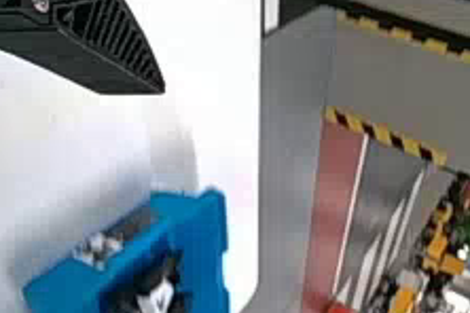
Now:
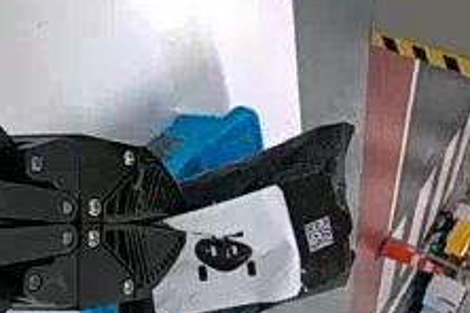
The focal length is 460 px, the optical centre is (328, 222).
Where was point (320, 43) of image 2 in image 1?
[277, 115]
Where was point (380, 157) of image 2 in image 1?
[327, 222]
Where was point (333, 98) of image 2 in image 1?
[288, 168]
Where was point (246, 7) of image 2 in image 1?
[221, 105]
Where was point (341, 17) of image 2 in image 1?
[298, 94]
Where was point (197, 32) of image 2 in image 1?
[179, 125]
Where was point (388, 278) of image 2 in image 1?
out of view
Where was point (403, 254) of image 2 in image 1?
out of view
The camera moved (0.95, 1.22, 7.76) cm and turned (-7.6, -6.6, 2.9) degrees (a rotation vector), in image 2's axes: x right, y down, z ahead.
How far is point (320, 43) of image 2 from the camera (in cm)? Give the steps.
Same point in image 1: (277, 115)
Lens distortion: small
Without the rotation = (277, 115) rotated by (7.6, 6.6, -2.9) degrees = (322, 51)
Shift in y = 51 − 43 = 8 px, too small to triangulate
Estimated depth ≈ 222.1 cm
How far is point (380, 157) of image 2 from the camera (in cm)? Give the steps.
Same point in image 1: (327, 222)
Lens distortion: small
Without the rotation = (327, 222) rotated by (7.6, 6.6, -2.9) degrees = (379, 159)
Shift in y = 159 − 157 = 2 px, too small to triangulate
Estimated depth ≈ 383.8 cm
